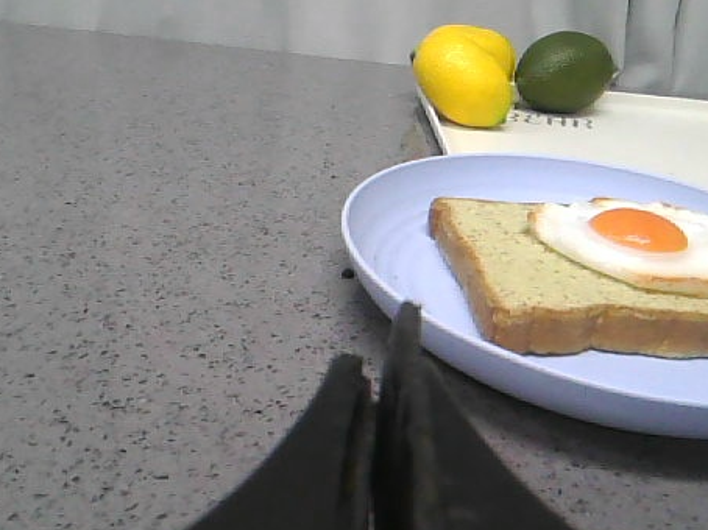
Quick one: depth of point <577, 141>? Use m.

Roughly 0.561 metres from the viewpoint.

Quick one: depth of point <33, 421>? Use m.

Roughly 0.234 metres from the viewpoint.

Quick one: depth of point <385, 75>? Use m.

Roughly 0.704 metres from the viewpoint.

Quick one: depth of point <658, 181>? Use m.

Roughly 0.403 metres from the viewpoint.

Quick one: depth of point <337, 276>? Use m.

Roughly 0.335 metres from the viewpoint.

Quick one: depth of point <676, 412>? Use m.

Roughly 0.222 metres from the viewpoint.

